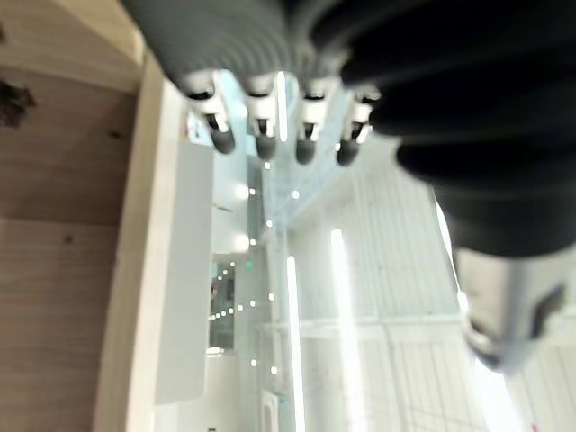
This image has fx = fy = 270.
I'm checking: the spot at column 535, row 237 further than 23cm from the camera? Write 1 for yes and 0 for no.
0

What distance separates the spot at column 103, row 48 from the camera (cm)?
17.7cm

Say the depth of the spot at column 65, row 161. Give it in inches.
10.7in

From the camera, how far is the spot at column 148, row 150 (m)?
0.179m

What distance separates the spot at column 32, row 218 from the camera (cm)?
37.7cm

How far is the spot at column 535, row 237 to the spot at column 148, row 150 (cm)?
22.0cm

